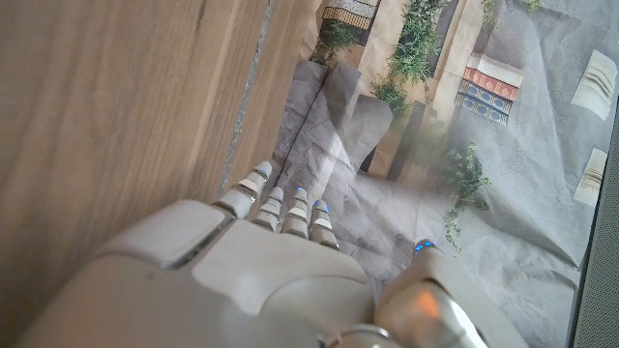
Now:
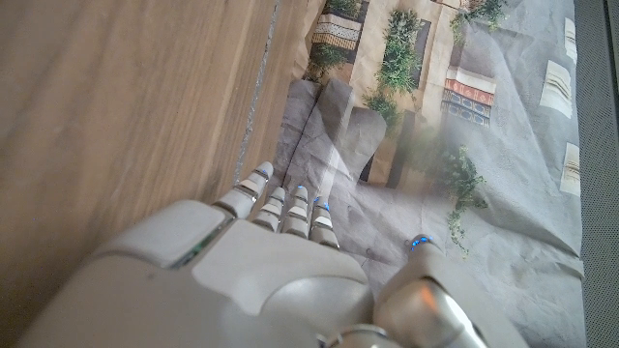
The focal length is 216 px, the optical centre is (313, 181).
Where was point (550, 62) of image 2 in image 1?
[595, 52]
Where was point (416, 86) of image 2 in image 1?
[431, 74]
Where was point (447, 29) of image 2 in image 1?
[477, 7]
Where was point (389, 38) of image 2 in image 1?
[408, 16]
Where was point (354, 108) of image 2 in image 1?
[360, 96]
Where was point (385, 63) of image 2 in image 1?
[400, 46]
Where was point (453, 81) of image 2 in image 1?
[473, 71]
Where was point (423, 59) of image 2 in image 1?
[443, 43]
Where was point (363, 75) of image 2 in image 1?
[374, 60]
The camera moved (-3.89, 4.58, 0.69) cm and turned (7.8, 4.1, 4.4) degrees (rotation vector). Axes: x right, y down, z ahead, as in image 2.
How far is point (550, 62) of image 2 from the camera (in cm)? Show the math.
Match in image 1: (595, 52)
Lens distortion: small, but non-square pixels can throw off triangulation
Depth ≈ 60.6 cm
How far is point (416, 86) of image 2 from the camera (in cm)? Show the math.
Match in image 1: (431, 74)
Lens distortion: small, but non-square pixels can throw off triangulation
Depth ≈ 57.6 cm
